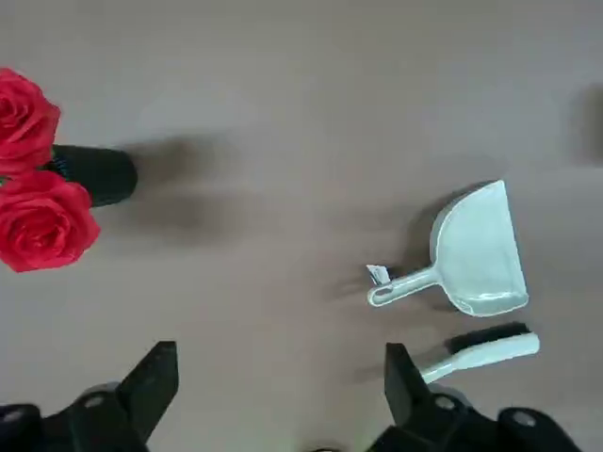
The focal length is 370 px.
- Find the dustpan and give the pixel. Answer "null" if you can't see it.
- (477,254)
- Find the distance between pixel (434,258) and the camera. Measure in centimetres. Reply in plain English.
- The distance between the lens and pixel (434,258) is 63 centimeters.
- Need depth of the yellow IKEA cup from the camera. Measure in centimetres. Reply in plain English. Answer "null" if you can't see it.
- null
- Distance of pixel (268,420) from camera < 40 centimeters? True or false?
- False.
